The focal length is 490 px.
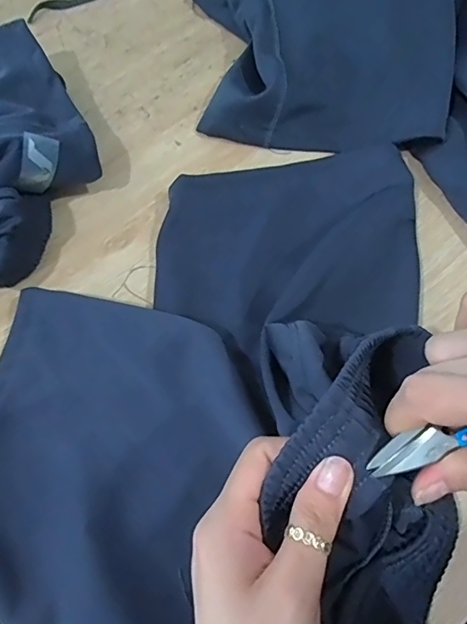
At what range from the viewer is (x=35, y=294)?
0.365 meters

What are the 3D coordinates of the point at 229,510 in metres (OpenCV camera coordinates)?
(-0.002, 0.081, 0.204)

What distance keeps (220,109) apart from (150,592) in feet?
1.229

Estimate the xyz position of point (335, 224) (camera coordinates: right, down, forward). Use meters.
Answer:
(0.084, -0.072, 0.396)

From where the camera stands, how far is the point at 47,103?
41.0 centimetres

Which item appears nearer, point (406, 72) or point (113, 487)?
point (113, 487)

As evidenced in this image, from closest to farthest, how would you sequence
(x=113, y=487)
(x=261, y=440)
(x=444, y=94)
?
(x=261, y=440) → (x=113, y=487) → (x=444, y=94)

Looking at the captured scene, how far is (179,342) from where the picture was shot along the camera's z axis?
344 millimetres

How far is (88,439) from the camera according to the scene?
0.339 m

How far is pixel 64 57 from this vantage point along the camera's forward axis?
1.623ft

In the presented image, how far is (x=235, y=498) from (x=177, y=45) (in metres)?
0.464

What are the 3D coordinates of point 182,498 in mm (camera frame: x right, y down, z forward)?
(-32, 119, 316)

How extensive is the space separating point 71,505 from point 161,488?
0.060m

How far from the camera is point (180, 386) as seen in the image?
33.8 centimetres

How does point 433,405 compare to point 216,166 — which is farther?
point 216,166

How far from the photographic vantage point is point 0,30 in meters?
0.424

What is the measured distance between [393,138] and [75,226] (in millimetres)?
288

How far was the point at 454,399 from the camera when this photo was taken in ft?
0.645

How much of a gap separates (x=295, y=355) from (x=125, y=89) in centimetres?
35.4

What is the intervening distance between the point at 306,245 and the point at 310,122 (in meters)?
0.129

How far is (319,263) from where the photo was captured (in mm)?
382

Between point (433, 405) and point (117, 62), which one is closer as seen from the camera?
point (433, 405)

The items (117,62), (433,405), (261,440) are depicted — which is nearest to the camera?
(433,405)
